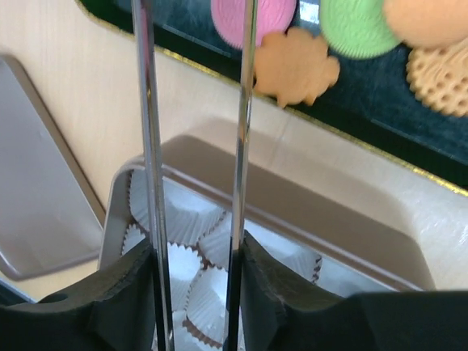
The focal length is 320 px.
If the gripper slid straight sideways into the orange cookie at (294, 69), which side of the orange cookie at (294, 69), as the camera sees it, would take the hit, left or right?
left

Pushing the black tray at (372, 105) leftward: does that bring it nearer the image centre?
yes

Bucketing x into two bins where bin 0 is the left half, which does the part of the black tray at (372, 105) fall in, column 1 or column 0?
column 1

